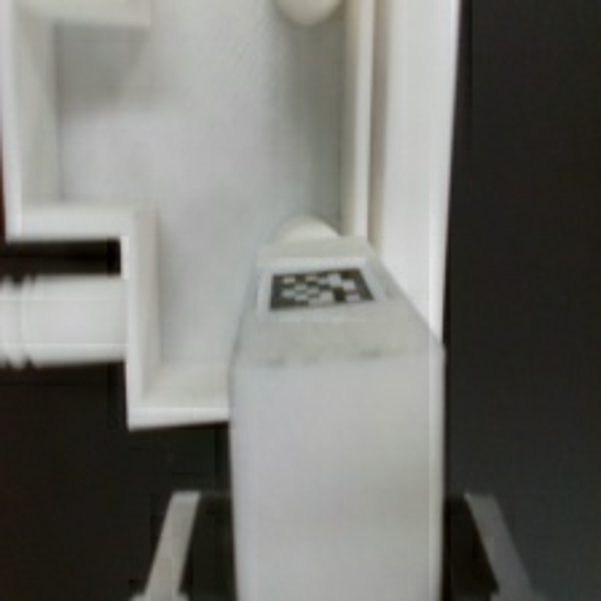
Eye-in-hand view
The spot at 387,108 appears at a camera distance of 0.12 meters.
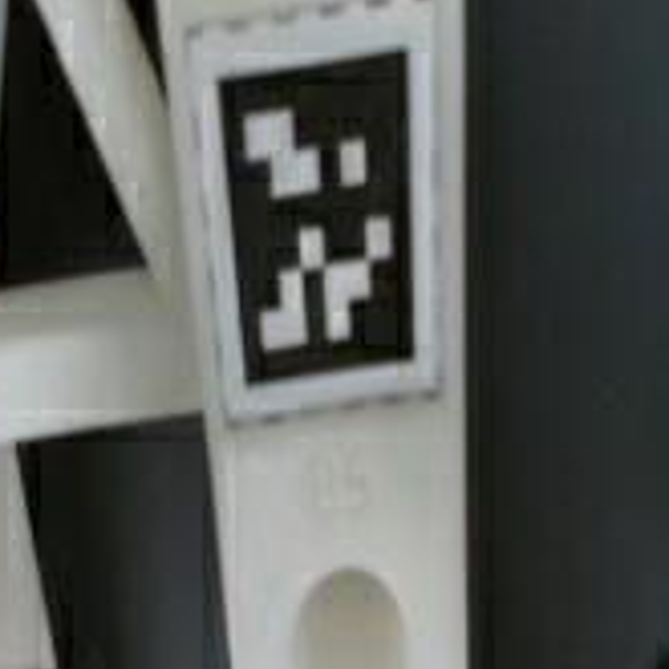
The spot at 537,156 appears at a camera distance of 0.10 meters.
